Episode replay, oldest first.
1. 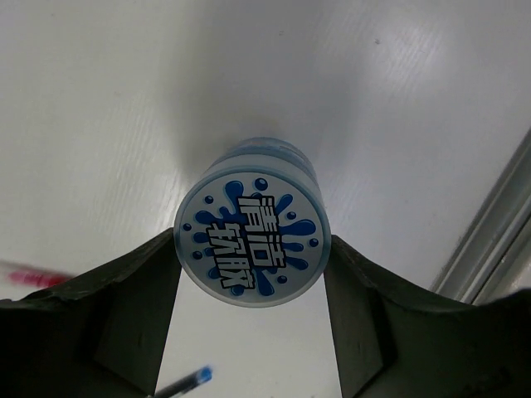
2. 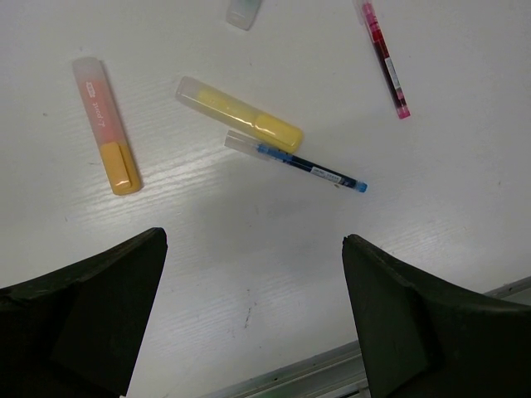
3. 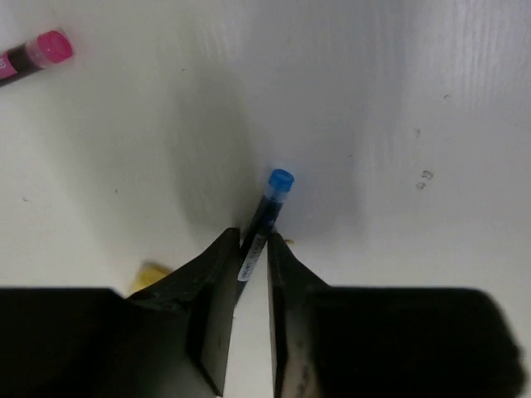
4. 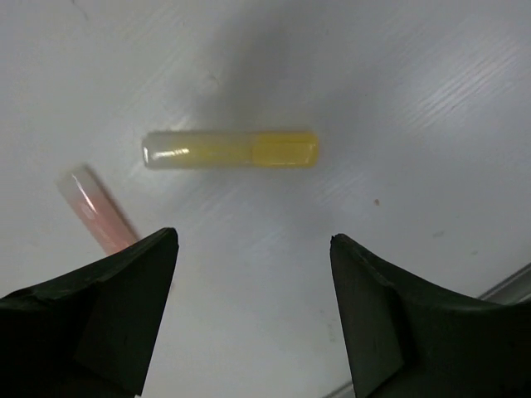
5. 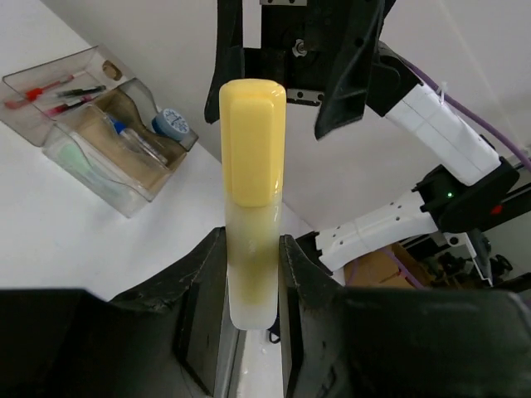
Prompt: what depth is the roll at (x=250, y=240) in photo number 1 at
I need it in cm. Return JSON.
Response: {"answer_cm": 12.8}

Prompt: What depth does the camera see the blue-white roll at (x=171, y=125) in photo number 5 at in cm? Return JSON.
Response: {"answer_cm": 58.8}

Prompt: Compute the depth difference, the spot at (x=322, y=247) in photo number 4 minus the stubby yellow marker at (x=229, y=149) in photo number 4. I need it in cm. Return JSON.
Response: {"answer_cm": 4.2}

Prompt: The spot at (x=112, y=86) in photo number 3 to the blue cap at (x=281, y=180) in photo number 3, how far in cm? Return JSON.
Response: {"answer_cm": 7.3}

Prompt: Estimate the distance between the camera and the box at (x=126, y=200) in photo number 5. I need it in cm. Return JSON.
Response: {"answer_cm": 48.9}

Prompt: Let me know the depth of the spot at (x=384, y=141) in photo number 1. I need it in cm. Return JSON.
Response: {"answer_cm": 23.0}

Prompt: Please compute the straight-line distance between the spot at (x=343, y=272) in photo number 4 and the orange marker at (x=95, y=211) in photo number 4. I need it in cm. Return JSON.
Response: {"answer_cm": 18.8}

